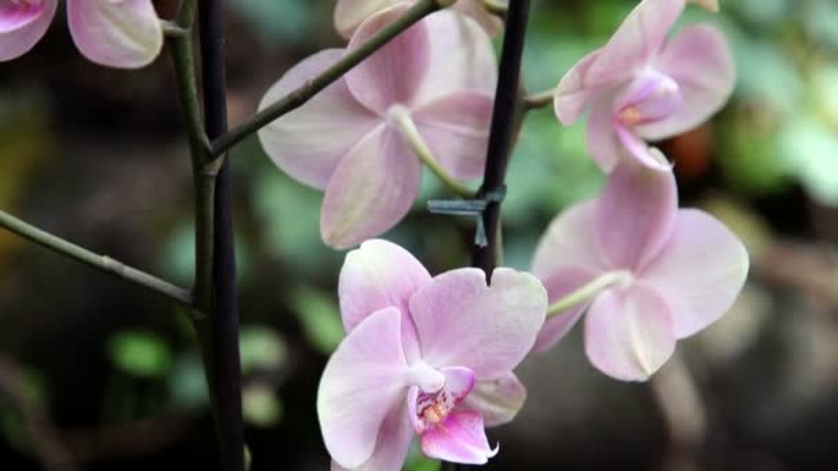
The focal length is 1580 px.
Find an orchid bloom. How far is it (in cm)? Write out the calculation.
Pixel: (378, 116)
Edges: (309, 185), (485, 36)
Span in the image = sqrt((485 - 309)^2 + (185 - 36)^2) = 231 px
Real span ≈ 8.3 cm
Distance from the camera = focal length * real span / span in the image = 1580 * 8.3 / 231 = 56.8 cm
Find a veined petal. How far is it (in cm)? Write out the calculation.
Pixel: (478, 320)
Edges: (416, 327), (545, 311)
Span in the image = sqrt((545 - 416)^2 + (327 - 311)^2) = 130 px
Real span ≈ 4.2 cm
Distance from the camera = focal length * real span / span in the image = 1580 * 4.2 / 130 = 51.0 cm
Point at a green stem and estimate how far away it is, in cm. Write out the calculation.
Pixel: (426, 153)
Edges: (392, 110), (466, 199)
Span in the image = sqrt((466 - 392)^2 + (199 - 110)^2) = 116 px
Real span ≈ 4.1 cm
Distance from the camera = focal length * real span / span in the image = 1580 * 4.1 / 116 = 55.8 cm
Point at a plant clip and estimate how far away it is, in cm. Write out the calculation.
Pixel: (470, 210)
Edges: (427, 210), (502, 200)
Span in the image = sqrt((502 - 427)^2 + (210 - 200)^2) = 76 px
Real span ≈ 2.5 cm
Distance from the camera = focal length * real span / span in the image = 1580 * 2.5 / 76 = 52.0 cm
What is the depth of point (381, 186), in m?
0.562
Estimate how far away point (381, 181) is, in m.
0.562
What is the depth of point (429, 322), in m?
0.512
